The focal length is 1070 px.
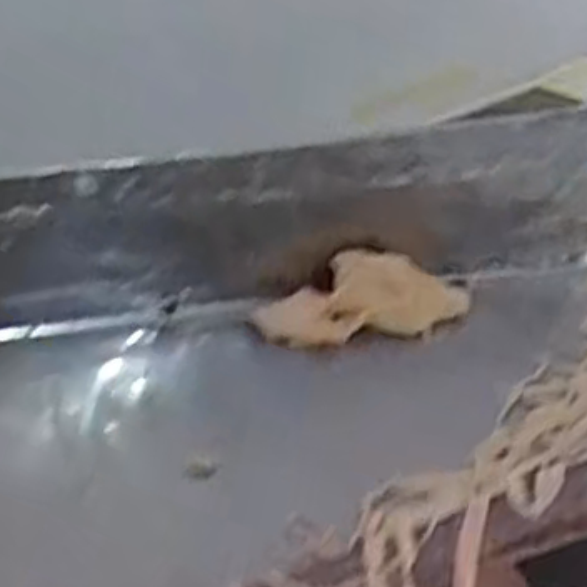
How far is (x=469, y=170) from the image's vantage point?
0.74 metres

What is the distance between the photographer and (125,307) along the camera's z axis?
681mm

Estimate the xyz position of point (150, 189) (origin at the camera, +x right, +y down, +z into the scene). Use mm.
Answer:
(-83, -61, 635)

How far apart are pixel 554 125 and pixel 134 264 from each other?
32.0cm

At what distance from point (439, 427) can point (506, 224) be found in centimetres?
16.9

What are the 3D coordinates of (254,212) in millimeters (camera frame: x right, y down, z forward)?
(-25, -51, 680)

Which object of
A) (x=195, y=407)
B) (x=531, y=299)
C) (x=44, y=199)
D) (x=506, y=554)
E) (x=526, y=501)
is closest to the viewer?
(x=526, y=501)

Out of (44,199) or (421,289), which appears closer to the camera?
(44,199)

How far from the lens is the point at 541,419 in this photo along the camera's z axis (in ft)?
2.18

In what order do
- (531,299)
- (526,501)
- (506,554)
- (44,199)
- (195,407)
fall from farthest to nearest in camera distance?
(531,299) > (195,407) > (44,199) > (506,554) > (526,501)

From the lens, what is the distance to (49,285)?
2.135 ft

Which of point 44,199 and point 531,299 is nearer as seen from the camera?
point 44,199

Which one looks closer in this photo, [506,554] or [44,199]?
[506,554]

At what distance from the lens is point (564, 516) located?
1.856 ft

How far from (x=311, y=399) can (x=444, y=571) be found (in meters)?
0.17

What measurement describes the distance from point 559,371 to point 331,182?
197mm

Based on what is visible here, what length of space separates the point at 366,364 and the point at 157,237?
0.16 metres

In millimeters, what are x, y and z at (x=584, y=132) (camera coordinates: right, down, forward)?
(216, -120, 785)

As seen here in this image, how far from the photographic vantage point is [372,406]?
70.4cm

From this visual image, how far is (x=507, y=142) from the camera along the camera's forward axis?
0.74 metres

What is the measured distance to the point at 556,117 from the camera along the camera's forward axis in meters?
0.77

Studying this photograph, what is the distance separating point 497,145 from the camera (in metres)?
0.74

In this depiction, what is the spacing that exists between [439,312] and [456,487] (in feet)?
0.54
